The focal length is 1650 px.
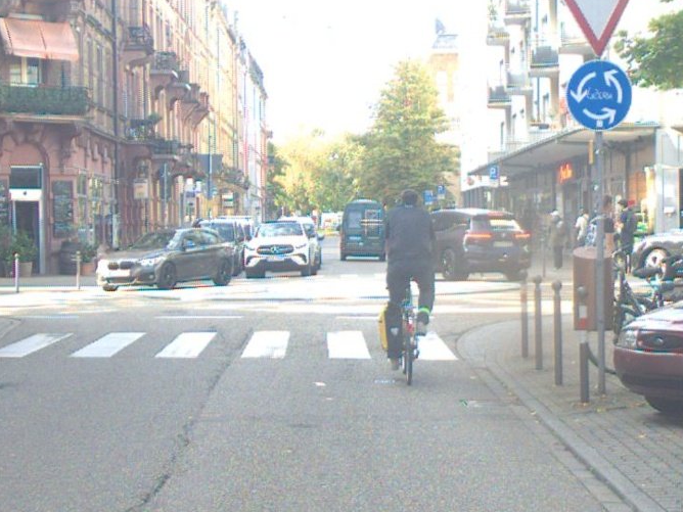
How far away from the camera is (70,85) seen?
49999mm

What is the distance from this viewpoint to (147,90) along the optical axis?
72011 mm

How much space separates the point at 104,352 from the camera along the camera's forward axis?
64.2ft

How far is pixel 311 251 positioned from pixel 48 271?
7991 mm

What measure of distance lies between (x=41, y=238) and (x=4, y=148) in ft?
9.99

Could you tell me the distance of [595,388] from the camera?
1467cm

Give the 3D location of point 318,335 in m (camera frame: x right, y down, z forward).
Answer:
(-0.30, 1.01, 22.02)

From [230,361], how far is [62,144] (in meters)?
32.4

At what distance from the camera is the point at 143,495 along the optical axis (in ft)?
31.4

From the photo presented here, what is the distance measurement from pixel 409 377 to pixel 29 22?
34193 millimetres

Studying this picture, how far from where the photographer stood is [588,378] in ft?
51.9

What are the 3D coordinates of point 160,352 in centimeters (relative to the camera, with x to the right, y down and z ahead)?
(-216, 108, 1959)

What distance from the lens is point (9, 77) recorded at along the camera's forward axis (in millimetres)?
48362

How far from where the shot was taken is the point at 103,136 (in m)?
56.4

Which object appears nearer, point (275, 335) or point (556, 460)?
point (556, 460)

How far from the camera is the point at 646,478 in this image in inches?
394

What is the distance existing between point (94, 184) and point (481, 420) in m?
43.0

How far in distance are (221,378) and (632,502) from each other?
780cm

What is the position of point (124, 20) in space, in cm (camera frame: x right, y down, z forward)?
(-811, -836, 6157)
